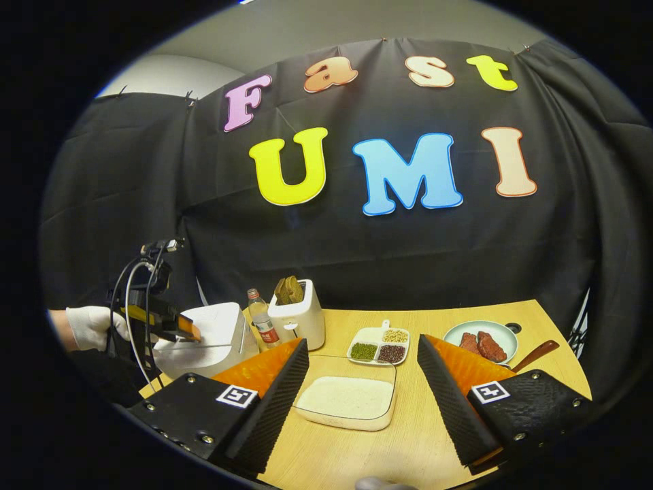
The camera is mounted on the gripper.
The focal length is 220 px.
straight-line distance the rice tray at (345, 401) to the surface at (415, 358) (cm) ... 20
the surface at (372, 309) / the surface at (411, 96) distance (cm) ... 89
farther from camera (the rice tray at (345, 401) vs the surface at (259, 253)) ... surface at (259, 253)
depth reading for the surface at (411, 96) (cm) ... 55
